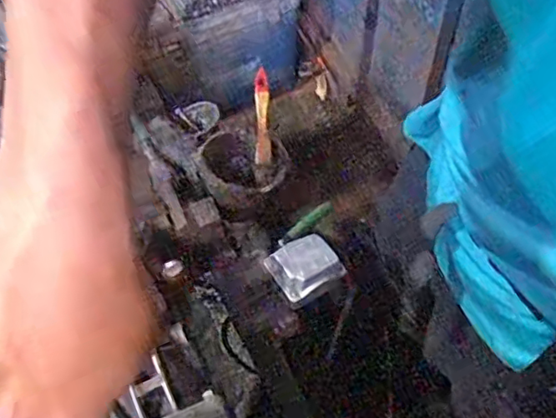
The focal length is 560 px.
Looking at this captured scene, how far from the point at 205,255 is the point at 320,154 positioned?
225 millimetres

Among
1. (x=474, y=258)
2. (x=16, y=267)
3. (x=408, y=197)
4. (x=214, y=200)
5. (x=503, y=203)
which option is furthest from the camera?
(x=408, y=197)

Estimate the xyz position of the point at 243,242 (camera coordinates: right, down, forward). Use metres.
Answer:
(-0.049, 0.048, 0.795)

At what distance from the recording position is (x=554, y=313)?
1.266 ft

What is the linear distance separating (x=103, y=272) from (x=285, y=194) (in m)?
0.602

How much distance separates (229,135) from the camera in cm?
80.5

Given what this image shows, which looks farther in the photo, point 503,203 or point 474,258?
point 474,258

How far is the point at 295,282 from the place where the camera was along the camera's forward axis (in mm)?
698

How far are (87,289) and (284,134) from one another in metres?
0.635

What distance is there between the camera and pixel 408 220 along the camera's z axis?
0.860 meters

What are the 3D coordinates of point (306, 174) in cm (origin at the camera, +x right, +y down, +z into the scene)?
(4.2, -5.1, 82.3)

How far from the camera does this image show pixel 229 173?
2.576 ft

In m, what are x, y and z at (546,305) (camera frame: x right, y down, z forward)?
(0.185, 0.067, 0.390)

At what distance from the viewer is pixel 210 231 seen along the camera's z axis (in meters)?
0.765

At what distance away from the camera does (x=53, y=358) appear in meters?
0.220

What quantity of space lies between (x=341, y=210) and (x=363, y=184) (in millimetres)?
51

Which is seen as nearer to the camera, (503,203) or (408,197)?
(503,203)

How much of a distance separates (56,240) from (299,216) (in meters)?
0.624

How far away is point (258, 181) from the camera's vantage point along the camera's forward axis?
31.38 inches

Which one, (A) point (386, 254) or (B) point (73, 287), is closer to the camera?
(B) point (73, 287)

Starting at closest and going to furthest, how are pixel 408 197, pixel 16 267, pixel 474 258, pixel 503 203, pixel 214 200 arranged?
pixel 16 267 < pixel 503 203 < pixel 474 258 < pixel 214 200 < pixel 408 197

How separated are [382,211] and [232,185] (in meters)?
0.236

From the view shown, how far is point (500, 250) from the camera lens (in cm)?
40.2
